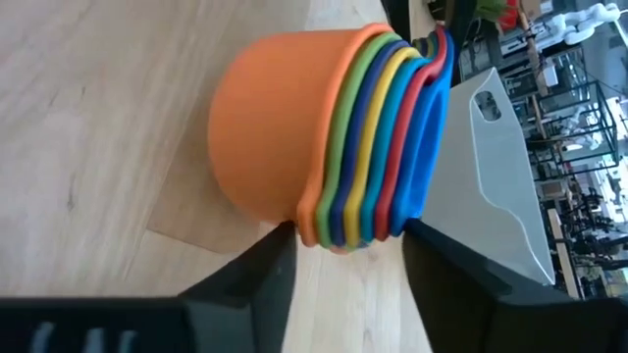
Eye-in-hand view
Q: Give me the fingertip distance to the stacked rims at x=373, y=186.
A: The straight-line distance between the gripper tips and the stacked rims at x=373, y=186 is 2.6 cm.
